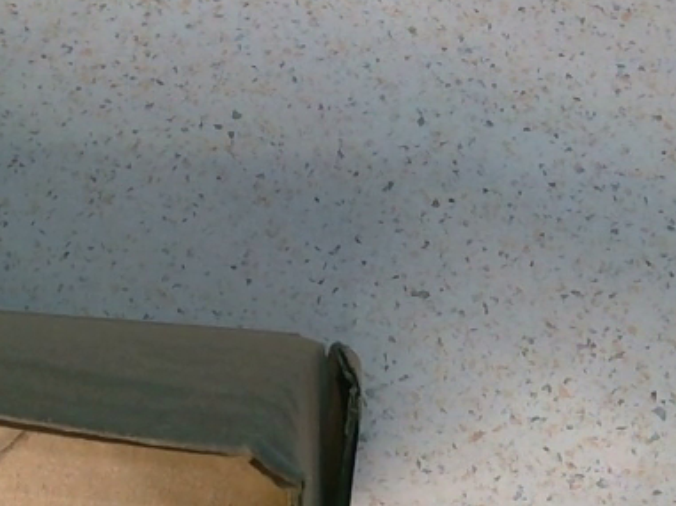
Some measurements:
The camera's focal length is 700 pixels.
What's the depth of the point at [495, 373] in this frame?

about 27.2 cm

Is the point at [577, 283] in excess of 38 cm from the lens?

no

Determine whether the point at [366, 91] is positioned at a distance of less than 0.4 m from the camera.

yes

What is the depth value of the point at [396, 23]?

about 31.1 cm

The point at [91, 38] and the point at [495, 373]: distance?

about 22.6 cm

